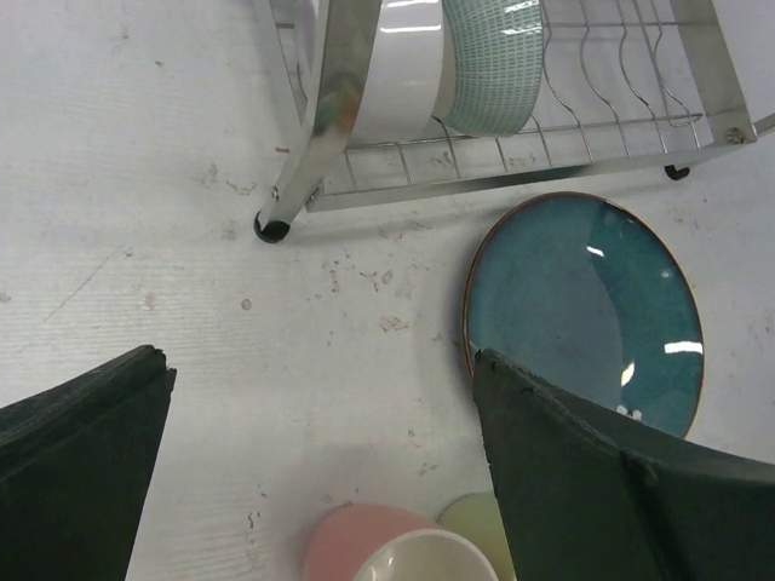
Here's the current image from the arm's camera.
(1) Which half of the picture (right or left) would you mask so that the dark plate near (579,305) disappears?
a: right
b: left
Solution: a: right
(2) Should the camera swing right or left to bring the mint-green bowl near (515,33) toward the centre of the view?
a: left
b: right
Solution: b: right
